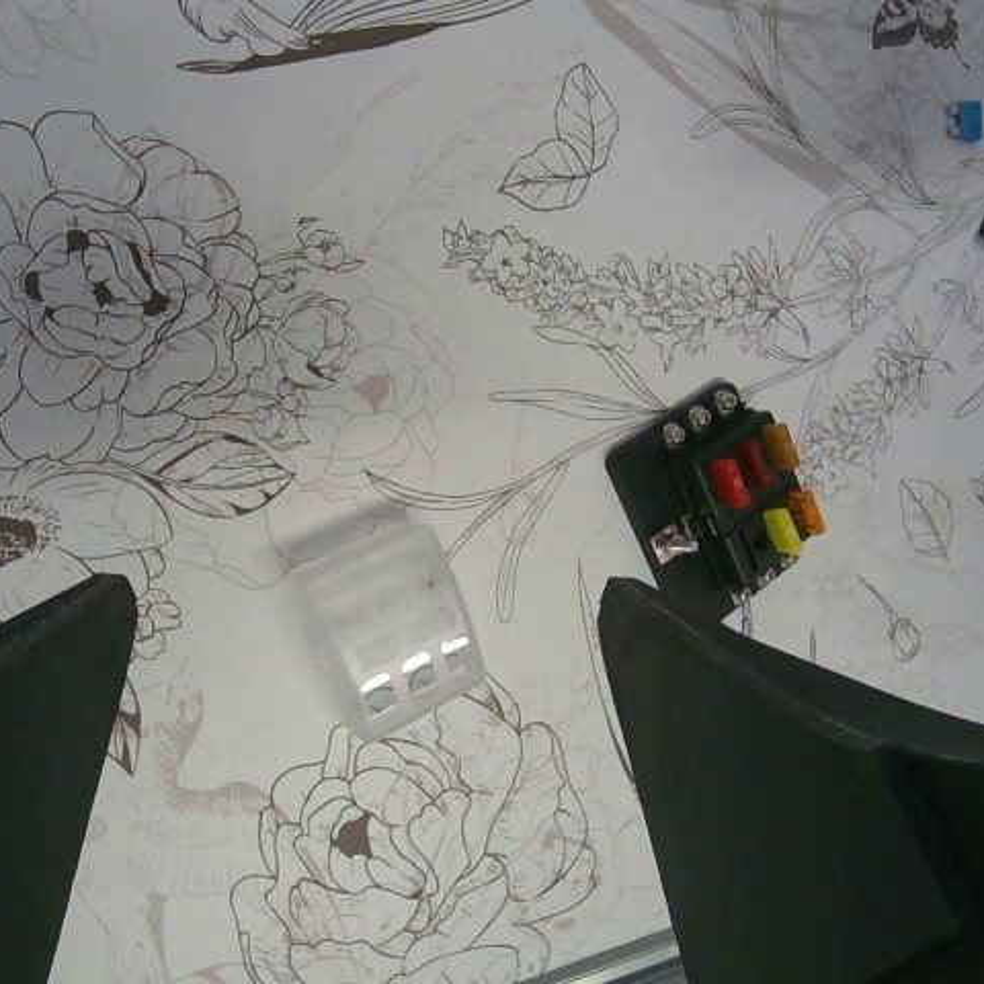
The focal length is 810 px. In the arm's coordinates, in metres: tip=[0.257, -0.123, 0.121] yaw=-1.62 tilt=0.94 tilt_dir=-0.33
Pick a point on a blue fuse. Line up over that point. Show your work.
Blue fuse: at (962, 113)
Spot straight below the gripper: (223, 554)
Error right in the image ≈ 0.354 m
Error up in the image ≈ 0.206 m
Image right, in the arm's axes = (cos(yaw), sin(yaw)) = (cos(-1.62), sin(-1.62)) = (-0.049, -0.999)
Image up, in the arm's axes = (-sin(yaw), cos(yaw)) = (0.999, -0.049)
Move = error right × image right + error up × image up = 0.354 × (-0.049, -0.999) + 0.206 × (0.999, -0.049) = (0.188, -0.364) m
New position = tip + move = (0.257, -0.123) + (0.188, -0.364) = (0.445, -0.487) m
Length of the move = √(0.188² + (-0.364)²) = 0.410 m
Lined up already (within 0.02 m)? 0.410 ≥ 0.02, so no
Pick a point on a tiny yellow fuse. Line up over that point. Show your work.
Tiny yellow fuse: at (786, 538)
Spot straight below the gripper: (223, 554)
Error right in the image ≈ 0.211 m
Error up in the image ≈ 0.003 m
Image right, in the arm's axes = (cos(yaw), sin(yaw)) = (cos(-1.62), sin(-1.62)) = (-0.049, -0.999)
Image up, in the arm's axes = (-sin(yaw), cos(yaw)) = (0.999, -0.049)
Move = error right × image right + error up × image up = 0.211 × (-0.049, -0.999) + 0.003 × (0.999, -0.049) = (-0.007, -0.211) m
New position = tip + move = (0.257, -0.123) + (-0.007, -0.211) = (0.250, -0.334) m
Length of the move = √((-0.007)² + (-0.211)²) = 0.211 m
Lined up already (within 0.02 m)? 0.211 ≥ 0.02, so no
